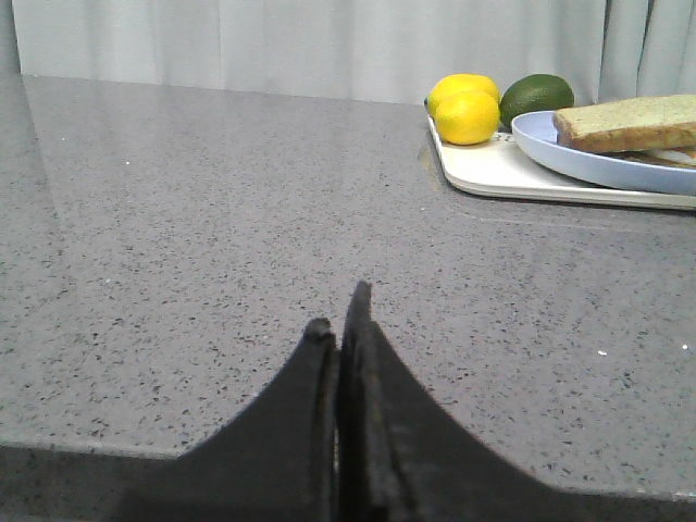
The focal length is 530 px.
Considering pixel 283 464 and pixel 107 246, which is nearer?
pixel 283 464

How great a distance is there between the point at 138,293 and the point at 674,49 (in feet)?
2.43

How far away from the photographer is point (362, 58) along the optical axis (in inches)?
29.26

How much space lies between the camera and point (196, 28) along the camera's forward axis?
732 mm

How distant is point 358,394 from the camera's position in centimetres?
9.4

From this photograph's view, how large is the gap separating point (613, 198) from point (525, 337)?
8.58 inches

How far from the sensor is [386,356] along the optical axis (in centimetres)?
10.0

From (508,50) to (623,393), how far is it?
0.60 m

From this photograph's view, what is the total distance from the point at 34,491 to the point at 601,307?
276 mm

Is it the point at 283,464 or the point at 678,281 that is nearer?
the point at 283,464

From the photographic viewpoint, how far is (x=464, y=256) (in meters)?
0.34

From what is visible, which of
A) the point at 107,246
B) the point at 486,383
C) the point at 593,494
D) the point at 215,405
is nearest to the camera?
the point at 593,494

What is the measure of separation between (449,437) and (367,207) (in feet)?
1.09

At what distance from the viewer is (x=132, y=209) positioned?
1.231 feet

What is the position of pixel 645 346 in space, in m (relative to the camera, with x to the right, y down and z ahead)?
(0.145, 0.053, 0.263)

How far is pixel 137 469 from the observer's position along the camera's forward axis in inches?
7.42

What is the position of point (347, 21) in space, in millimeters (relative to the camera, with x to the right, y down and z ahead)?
(-2, -291, 724)

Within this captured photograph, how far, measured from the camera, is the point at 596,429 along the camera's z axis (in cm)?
21.0

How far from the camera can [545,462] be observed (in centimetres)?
19.3

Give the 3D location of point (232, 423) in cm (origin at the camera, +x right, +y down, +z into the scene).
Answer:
(-1.6, 2.6, 7.6)

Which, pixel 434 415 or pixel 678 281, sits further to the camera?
pixel 678 281

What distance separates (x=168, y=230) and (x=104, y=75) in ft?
1.74

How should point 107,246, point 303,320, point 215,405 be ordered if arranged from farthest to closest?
point 107,246, point 303,320, point 215,405
